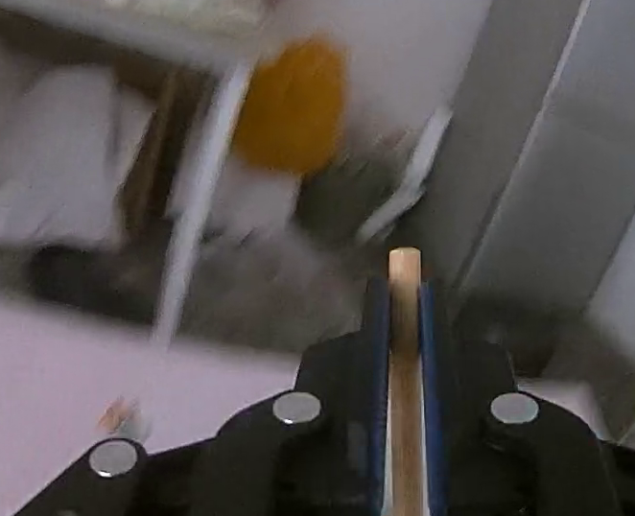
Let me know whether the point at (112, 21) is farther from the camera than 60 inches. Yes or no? no
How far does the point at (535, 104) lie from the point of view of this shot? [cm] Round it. Depth: 174 centimeters.
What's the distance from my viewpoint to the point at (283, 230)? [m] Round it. Maybe 1.49 meters.
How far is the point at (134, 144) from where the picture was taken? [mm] About 1506 millimeters.
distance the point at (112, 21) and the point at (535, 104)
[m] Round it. Best guess: 1.38 meters.
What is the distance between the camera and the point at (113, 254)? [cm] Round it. Depth: 156 centimeters.
